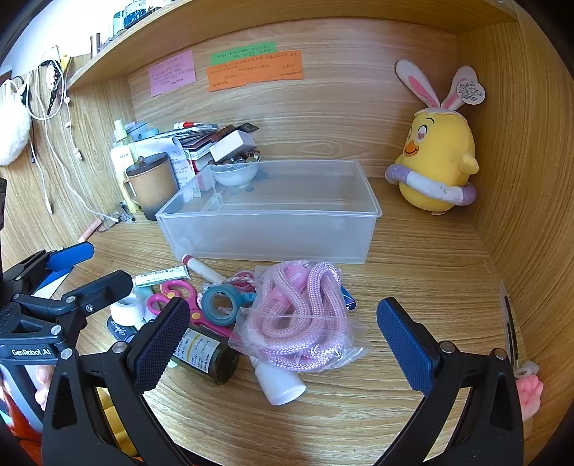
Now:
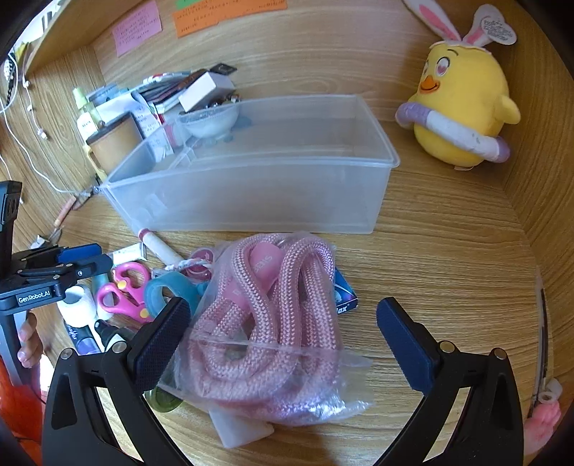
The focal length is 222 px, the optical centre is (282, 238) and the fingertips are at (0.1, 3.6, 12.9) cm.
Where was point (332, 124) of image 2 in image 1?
[334, 183]
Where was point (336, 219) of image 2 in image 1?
[337, 254]
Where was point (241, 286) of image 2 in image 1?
[283, 289]
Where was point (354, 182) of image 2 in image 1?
[350, 229]
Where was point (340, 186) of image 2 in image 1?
[340, 231]
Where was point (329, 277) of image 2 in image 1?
[339, 287]
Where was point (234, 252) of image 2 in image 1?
[275, 270]
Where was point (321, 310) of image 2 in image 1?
[335, 304]
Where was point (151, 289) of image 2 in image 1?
[208, 295]
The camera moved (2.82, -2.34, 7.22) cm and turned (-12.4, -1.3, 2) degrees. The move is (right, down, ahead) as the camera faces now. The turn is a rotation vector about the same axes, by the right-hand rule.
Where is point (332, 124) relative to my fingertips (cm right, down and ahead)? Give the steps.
Match in image 1: (334, 183)
Lens distortion: too large to triangulate
Depth by eye: about 24.7 cm
Right of the camera: about 6.2 cm
Down from the camera: about -14.2 cm
Offset = (right, down, depth) - fingertips = (6.2, -14.2, 24.7) - (0.1, 3.6, 12.9) = (6.1, -17.8, 11.8) cm
Would the fingertips close on that exact spot? no
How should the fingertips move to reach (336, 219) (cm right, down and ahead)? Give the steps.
Match in image 1: (337, 254)
Lens distortion: too large to triangulate
Depth by eye: about 17.0 cm
Right of the camera = (x - centre x) * depth / focal length = (336 - 282) * 17.0 / 222 = 4.1 cm
Down from the camera = (y - centre y) * depth / focal length = (219 - 238) * 17.0 / 222 = -1.5 cm
Offset = (right, down, depth) - fingertips = (4.1, -1.5, 17.0) - (0.1, 3.6, 12.9) = (4.0, -5.1, 4.1) cm
Would the fingertips close on that exact spot? no
